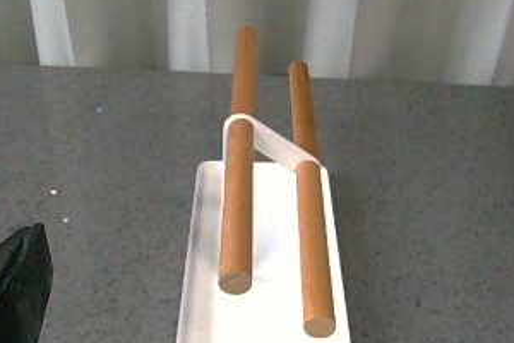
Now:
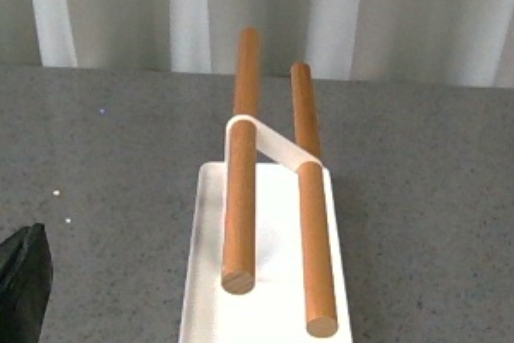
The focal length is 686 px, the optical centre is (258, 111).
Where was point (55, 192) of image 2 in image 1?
[52, 192]
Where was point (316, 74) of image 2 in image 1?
[314, 73]
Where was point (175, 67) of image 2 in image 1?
[173, 66]
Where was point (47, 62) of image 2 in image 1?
[44, 61]
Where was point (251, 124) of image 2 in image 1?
[248, 123]
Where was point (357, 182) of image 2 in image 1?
[355, 181]
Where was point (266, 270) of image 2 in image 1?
[264, 269]
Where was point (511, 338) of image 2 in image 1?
[509, 337]
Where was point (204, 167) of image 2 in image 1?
[202, 166]
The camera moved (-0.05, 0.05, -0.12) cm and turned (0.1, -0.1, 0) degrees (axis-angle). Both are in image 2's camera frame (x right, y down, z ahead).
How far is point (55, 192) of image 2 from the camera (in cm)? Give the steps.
In image 1: (52, 192)
Lens distortion: small
With the camera's turn undone = (52, 192) rotated by (-0.1, 0.1, 0) degrees = (53, 193)
Parallax in x = 53 − 55 = -2 px, too small to triangulate
Depth by eye ≈ 54.8 cm
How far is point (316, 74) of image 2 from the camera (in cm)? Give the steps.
In image 1: (314, 73)
Lens distortion: small
With the camera's turn undone = (314, 73) rotated by (-0.1, 0.1, 0) degrees = (315, 74)
Parallax in x = 315 − 316 = -1 px, too small to triangulate
Depth by eye ≈ 74.5 cm
